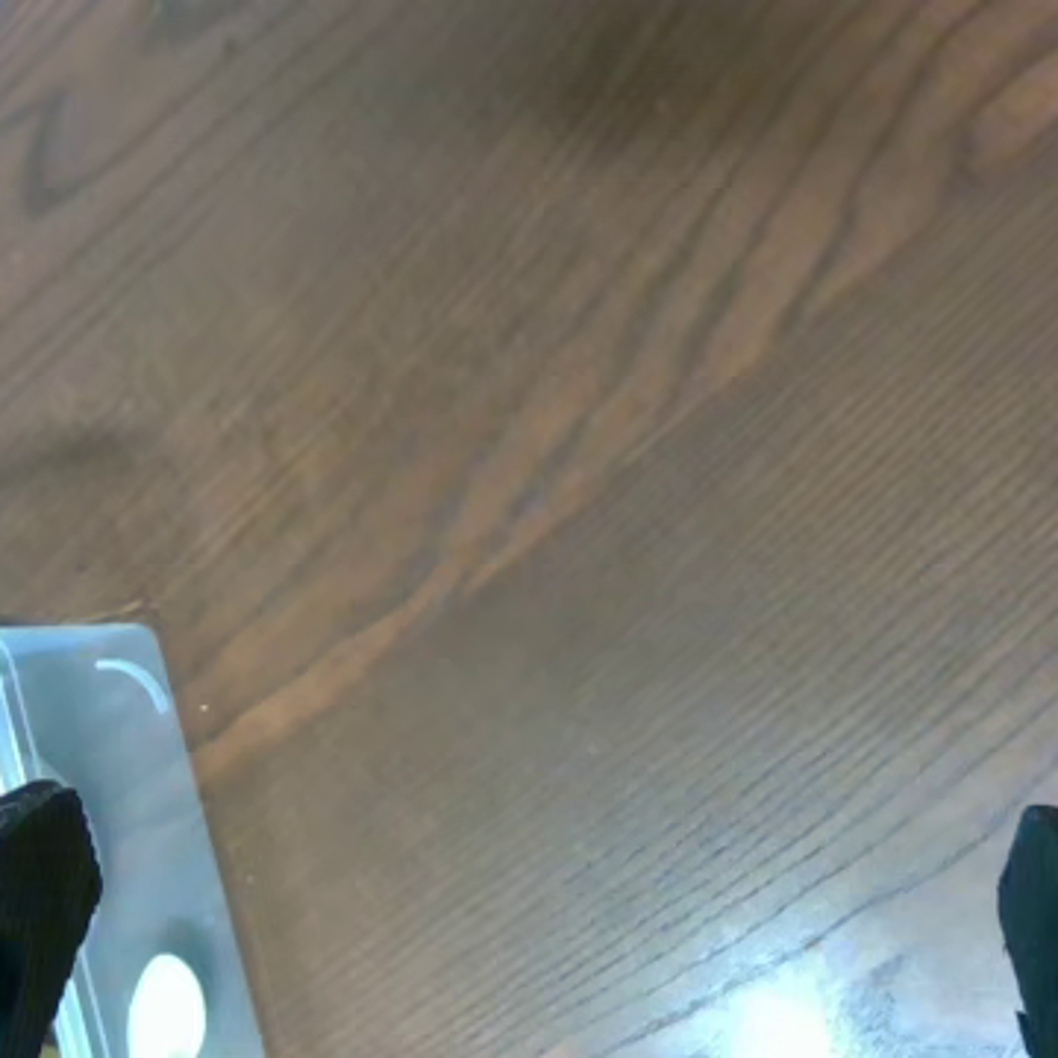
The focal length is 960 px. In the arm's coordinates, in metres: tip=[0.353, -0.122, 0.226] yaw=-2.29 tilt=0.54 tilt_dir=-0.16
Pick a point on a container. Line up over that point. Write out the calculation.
Container: at (30, 700)
Spot straight below the gripper: (749, 647)
Gap right in the image ≈ -0.218 m
Gap up in the image ≈ -0.018 m
Image right, in the arm's axes = (cos(yaw), sin(yaw)) = (cos(-2.29), sin(-2.29)) = (-0.659, -0.752)
Image up, in the arm's axes = (-sin(yaw), cos(yaw)) = (0.752, -0.659)
Move = gap right × image right + gap up × image up = -0.218 × (-0.659, -0.752) + (-0.018) × (0.752, -0.659) = (0.130, 0.176) m
New position = tip + move = (0.353, -0.122) + (0.130, 0.176) = (0.483, 0.054) m
Distance to move = √(0.130² + 0.176²) = 0.219 m
Lined up before the move (within 0.02 m)? 0.219 ≥ 0.02, so no
